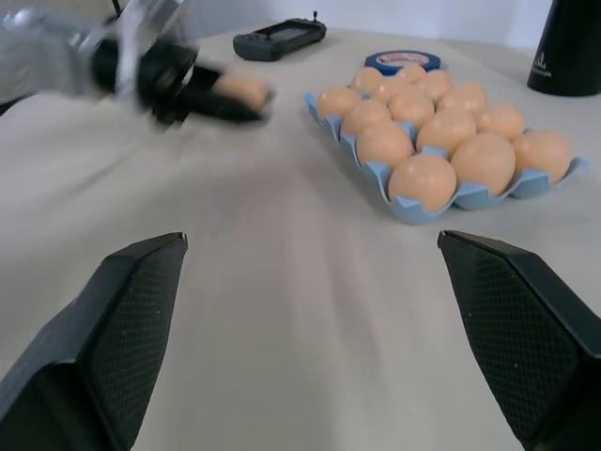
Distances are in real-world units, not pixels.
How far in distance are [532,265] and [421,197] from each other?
0.174m

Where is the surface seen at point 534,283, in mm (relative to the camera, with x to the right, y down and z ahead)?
(44, 11, 67)

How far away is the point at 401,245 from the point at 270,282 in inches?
3.55

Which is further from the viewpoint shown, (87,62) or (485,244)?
(87,62)

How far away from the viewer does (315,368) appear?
177 millimetres

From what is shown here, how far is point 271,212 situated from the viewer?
28.4 cm

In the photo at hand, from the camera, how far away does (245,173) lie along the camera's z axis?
334mm

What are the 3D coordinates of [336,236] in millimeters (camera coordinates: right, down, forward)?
(31, 8, 258)

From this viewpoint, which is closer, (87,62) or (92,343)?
(92,343)

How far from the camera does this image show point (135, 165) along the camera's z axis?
0.358 metres

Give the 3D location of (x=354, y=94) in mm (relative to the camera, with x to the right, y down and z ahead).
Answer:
(61, -125, 357)

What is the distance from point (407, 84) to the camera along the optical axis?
1.199 feet

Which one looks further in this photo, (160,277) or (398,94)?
(398,94)

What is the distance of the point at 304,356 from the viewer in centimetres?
18.3

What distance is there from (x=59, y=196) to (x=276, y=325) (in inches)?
9.48

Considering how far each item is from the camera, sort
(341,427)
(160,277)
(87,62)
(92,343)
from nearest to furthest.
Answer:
(92,343) < (160,277) < (341,427) < (87,62)

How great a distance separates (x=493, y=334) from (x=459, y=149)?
0.219 m

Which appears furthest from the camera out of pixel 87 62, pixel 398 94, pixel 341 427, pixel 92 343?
pixel 398 94

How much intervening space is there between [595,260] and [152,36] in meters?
0.335

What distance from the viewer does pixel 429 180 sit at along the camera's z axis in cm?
23.9

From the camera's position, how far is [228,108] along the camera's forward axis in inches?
10.86

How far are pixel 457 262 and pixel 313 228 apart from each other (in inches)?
6.81

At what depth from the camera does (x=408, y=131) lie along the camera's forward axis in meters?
0.308
